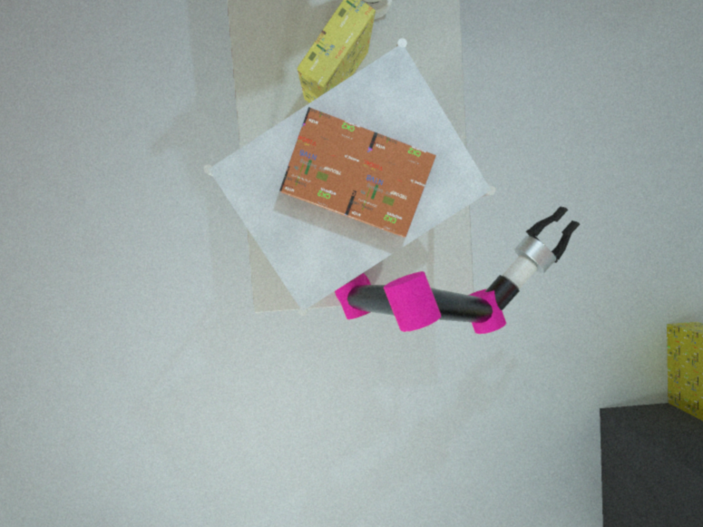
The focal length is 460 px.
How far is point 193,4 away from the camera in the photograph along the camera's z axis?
5.122ft

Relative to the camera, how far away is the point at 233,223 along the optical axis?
1619 millimetres

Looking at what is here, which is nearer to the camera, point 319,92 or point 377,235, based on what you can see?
point 377,235

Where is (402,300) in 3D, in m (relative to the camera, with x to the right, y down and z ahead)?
(0.069, 0.051, 0.625)

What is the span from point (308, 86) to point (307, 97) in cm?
9.1

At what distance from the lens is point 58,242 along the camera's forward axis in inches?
63.12

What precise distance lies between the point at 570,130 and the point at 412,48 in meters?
0.90

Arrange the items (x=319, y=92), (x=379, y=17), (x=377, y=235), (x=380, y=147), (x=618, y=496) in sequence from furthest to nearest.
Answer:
1. (x=618, y=496)
2. (x=379, y=17)
3. (x=319, y=92)
4. (x=377, y=235)
5. (x=380, y=147)

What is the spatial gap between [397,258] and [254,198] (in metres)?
0.48

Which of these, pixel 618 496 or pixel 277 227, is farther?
pixel 618 496

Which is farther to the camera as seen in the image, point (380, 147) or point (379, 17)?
point (379, 17)

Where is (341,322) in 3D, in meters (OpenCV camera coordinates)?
(-0.036, 0.213, 1.657)

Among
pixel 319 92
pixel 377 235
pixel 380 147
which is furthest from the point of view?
pixel 319 92

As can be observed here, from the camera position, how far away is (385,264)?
1.04 metres

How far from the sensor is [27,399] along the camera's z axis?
5.378 ft

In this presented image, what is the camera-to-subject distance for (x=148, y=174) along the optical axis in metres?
1.60

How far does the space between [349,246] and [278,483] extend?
4.521ft

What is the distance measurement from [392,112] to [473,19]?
1.23 meters

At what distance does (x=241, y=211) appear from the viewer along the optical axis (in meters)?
0.62

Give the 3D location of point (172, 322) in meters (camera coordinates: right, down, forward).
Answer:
(-0.637, 0.211, 1.637)

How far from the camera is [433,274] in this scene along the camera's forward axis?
104.1cm

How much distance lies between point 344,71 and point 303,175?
0.40 m

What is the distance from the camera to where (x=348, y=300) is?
848mm
